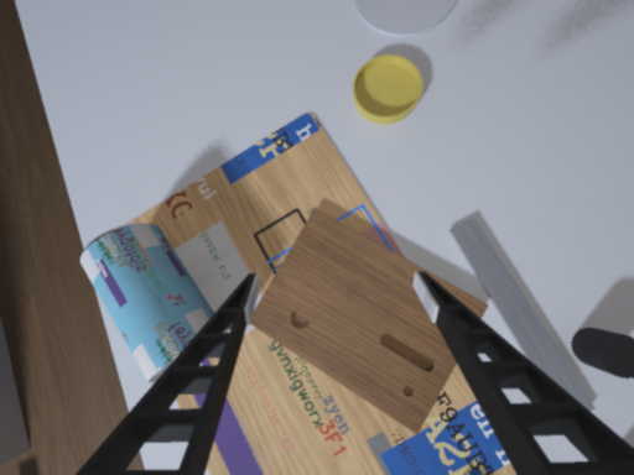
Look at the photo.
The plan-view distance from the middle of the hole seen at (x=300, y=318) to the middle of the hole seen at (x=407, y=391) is 10.8 centimetres.
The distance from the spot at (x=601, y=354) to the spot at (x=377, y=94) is 27.9 centimetres.
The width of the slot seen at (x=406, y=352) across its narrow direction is 1.0 centimetres.
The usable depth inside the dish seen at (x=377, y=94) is 1.0 centimetres.
